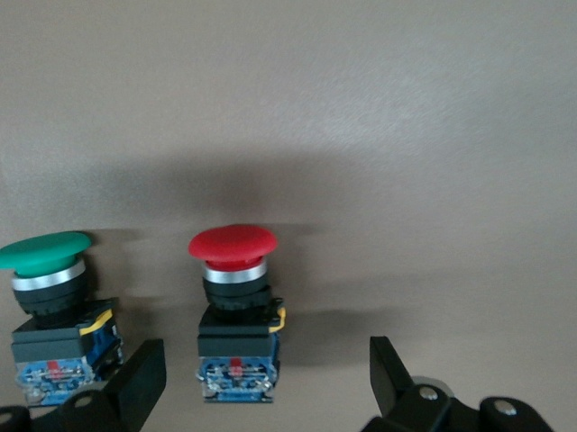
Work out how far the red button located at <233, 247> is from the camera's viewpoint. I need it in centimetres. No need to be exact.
Somewhere near 15 centimetres.
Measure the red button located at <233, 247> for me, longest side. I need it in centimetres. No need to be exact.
4 centimetres or so.
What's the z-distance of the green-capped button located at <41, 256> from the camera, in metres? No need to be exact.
Maybe 0.16 metres.
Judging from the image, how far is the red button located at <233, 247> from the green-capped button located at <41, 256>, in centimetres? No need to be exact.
My estimate is 9 centimetres.
